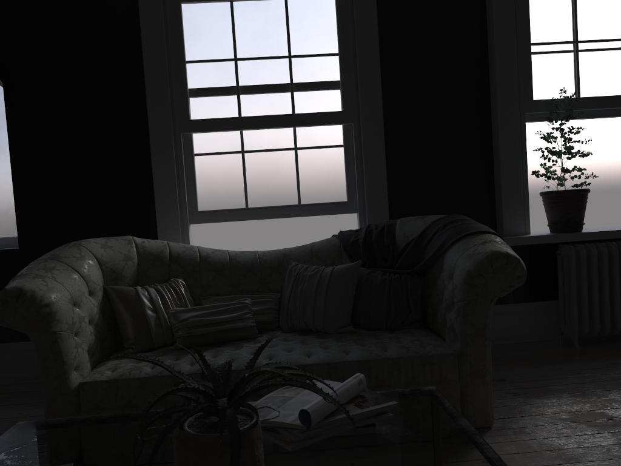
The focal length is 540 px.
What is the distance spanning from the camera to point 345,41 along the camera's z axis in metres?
4.26

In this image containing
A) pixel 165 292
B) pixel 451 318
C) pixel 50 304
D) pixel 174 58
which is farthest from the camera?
pixel 174 58

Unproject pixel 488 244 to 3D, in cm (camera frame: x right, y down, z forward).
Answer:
(98, 1, 297)

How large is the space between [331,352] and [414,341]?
484mm

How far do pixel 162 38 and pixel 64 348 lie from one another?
2540mm

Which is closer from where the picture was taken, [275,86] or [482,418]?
[482,418]

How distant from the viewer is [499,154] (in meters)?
4.35

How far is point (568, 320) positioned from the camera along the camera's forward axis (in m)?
4.30

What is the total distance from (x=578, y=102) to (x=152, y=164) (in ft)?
11.4

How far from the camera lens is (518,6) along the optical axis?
4324 millimetres

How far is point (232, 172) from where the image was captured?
4343 millimetres

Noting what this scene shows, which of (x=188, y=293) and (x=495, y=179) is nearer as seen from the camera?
(x=188, y=293)

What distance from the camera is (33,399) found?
388cm

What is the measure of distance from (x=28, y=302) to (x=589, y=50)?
4.49m

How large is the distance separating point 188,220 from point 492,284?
2.44 metres

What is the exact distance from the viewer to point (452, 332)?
2.96 meters

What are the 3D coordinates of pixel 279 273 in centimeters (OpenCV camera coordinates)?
(-22, 21, 375)

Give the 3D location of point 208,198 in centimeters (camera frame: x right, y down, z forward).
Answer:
(-82, -37, 434)

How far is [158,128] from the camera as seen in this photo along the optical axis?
418cm

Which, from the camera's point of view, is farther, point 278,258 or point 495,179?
point 495,179

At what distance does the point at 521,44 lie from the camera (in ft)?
14.2

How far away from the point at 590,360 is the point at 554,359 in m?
0.24

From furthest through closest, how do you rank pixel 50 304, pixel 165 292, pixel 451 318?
pixel 165 292 > pixel 451 318 > pixel 50 304
